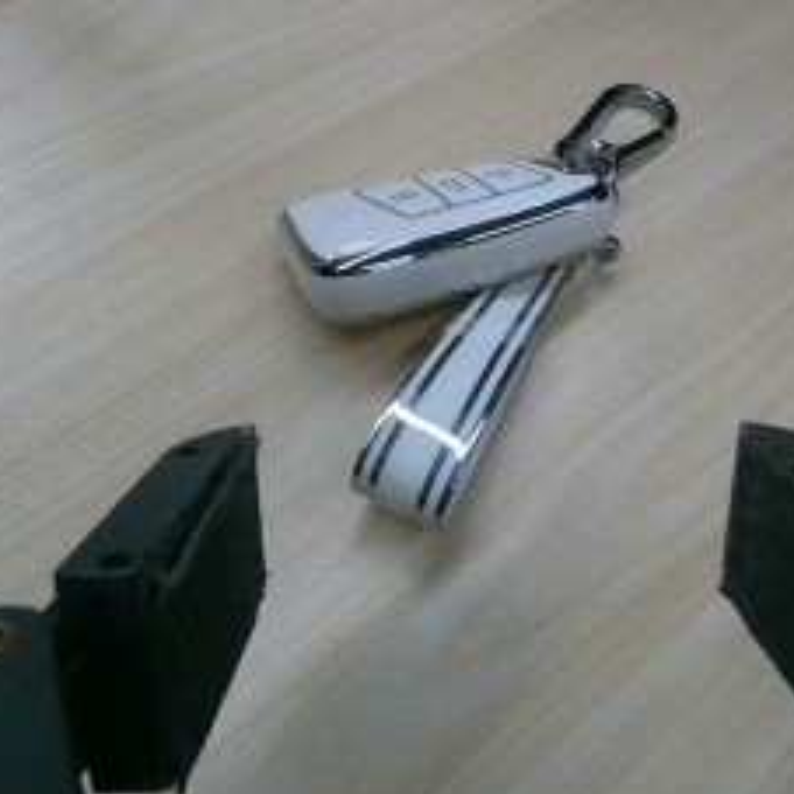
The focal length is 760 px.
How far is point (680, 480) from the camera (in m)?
0.151
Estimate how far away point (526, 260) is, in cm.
15.6
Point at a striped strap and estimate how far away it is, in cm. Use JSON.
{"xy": [466, 397], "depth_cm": 13.6}
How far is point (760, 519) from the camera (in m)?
0.091
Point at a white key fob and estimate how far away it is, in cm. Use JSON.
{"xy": [449, 225], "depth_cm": 14.9}
